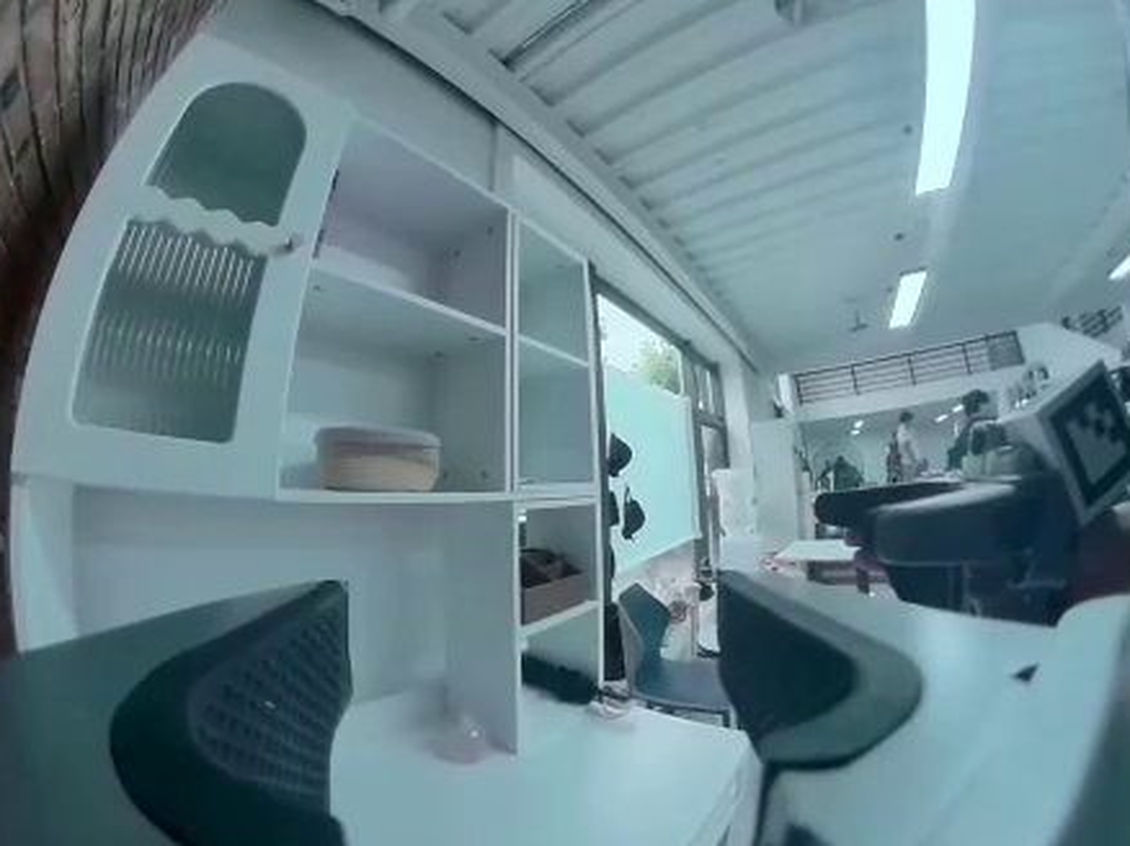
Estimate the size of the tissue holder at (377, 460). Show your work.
Actual size ≈ 20.0 cm
Edge pixels: (316, 457), (439, 457)
Apparent size = 439 - 316 = 123 px
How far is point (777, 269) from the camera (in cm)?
289.5
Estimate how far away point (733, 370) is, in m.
4.214
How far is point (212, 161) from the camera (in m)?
0.376
